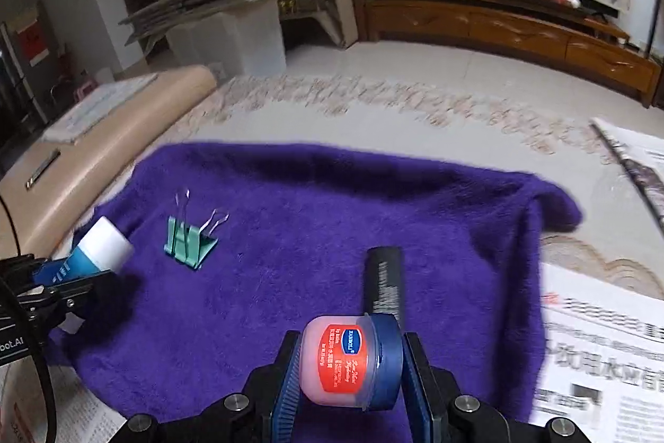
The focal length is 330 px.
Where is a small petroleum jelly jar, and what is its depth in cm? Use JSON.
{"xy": [350, 359], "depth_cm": 10.5}
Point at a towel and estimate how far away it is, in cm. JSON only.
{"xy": [182, 336], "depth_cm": 18.4}
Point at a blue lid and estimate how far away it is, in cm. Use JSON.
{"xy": [388, 336], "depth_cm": 10.9}
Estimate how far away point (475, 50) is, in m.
1.483
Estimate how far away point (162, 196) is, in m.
0.264
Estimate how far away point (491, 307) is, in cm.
17.3
